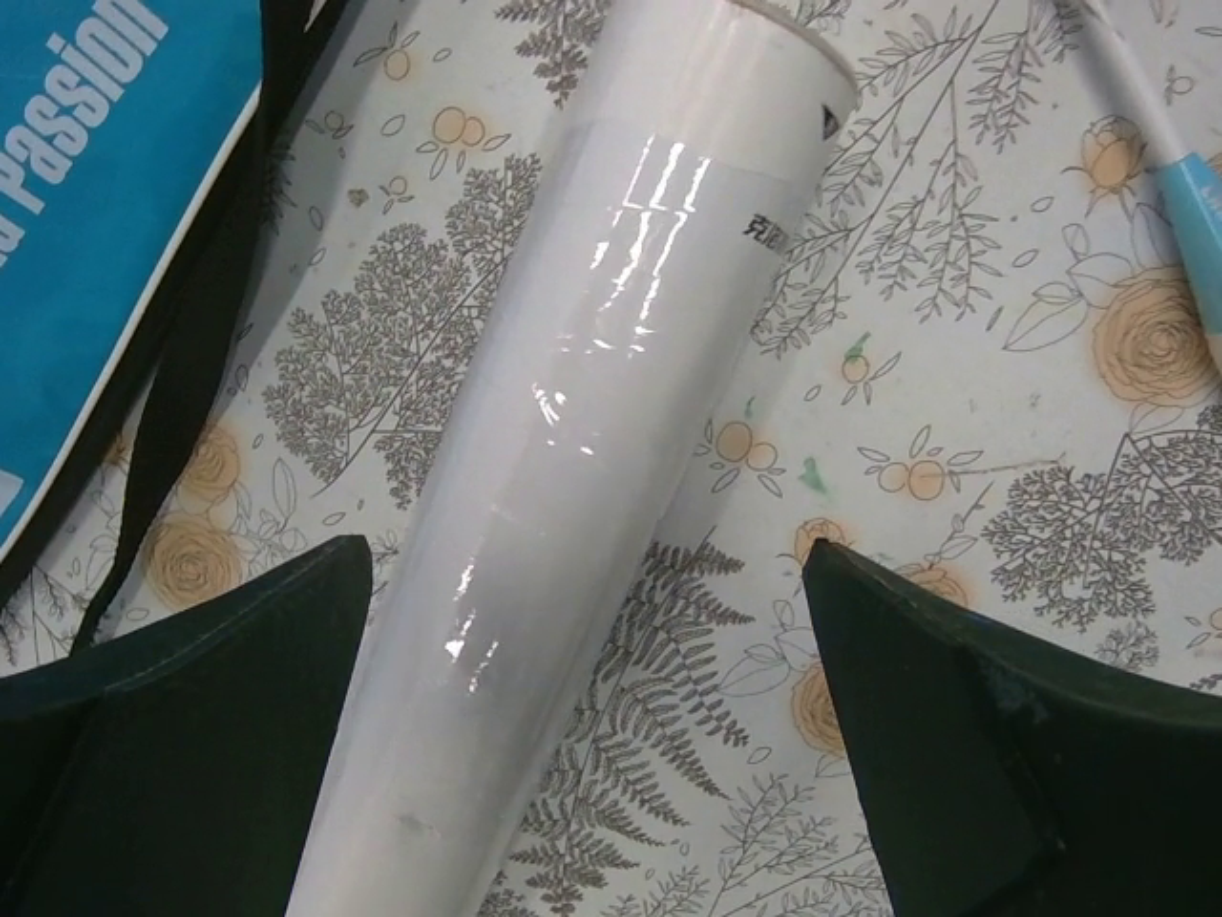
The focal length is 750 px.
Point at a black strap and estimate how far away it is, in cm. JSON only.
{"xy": [210, 295], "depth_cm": 23.1}
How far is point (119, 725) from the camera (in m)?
0.073
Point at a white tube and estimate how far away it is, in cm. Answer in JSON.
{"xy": [694, 151], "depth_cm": 16.4}
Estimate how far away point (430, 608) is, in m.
0.195
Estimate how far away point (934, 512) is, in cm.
23.5
